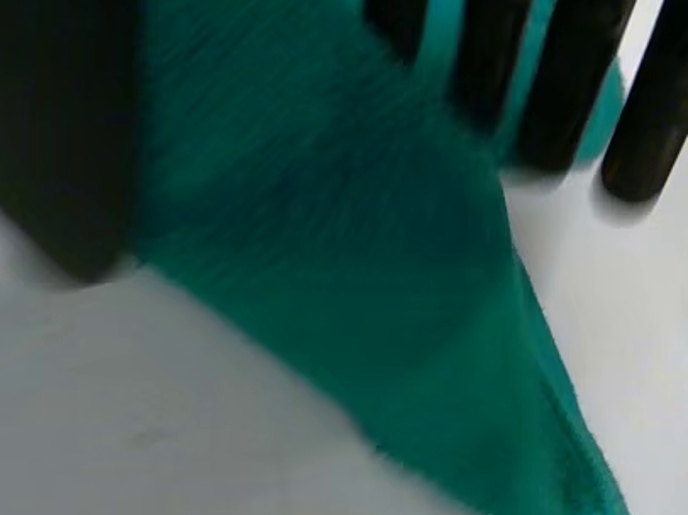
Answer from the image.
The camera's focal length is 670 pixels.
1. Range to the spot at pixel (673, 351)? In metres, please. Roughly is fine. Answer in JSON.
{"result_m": 0.20}
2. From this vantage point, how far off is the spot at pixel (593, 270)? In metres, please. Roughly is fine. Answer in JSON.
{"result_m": 0.20}
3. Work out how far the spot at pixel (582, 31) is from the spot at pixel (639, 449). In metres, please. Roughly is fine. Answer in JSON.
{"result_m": 0.12}
